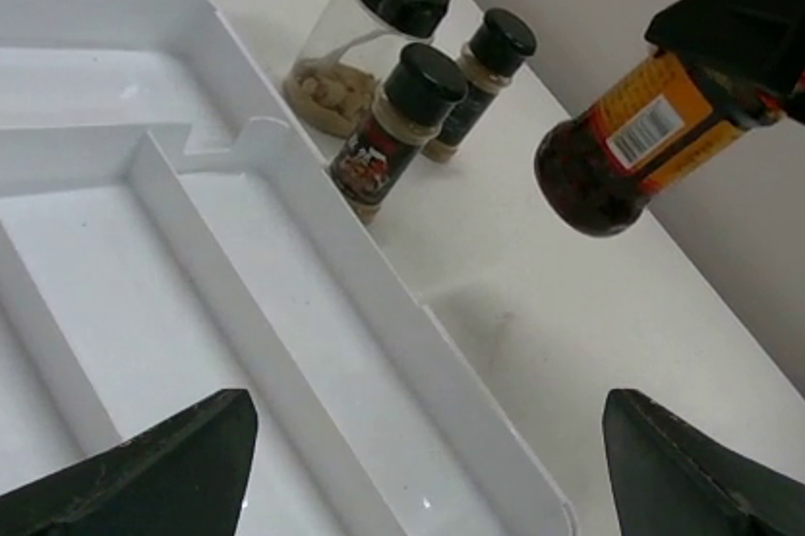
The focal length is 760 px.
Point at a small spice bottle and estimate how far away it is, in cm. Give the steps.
Pixel: (422, 88)
Edges: (368, 111), (418, 148)
Span in pixels = √((418 − 368)² + (148 − 111)²) = 62 px
Physical span ≈ 3.3 cm
Depth = focal length × physical span ÷ span in pixels = 760 × 3.3 ÷ 62 = 40.5 cm
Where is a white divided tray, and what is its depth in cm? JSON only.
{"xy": [101, 235], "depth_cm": 33.5}
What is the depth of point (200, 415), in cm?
12.4
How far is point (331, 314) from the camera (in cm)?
38.8
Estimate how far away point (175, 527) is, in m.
0.107
